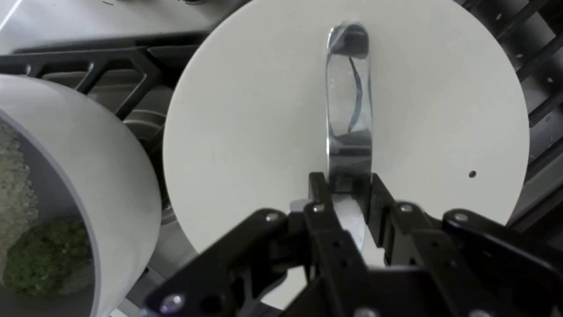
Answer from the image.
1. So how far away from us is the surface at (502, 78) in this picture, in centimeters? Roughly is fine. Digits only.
16
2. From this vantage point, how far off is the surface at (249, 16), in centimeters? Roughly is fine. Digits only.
16
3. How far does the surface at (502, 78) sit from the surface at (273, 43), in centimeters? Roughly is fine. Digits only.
12
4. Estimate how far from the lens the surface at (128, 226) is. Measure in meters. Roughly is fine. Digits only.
0.20
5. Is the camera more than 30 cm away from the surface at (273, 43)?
Nope
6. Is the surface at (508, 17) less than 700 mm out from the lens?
Yep
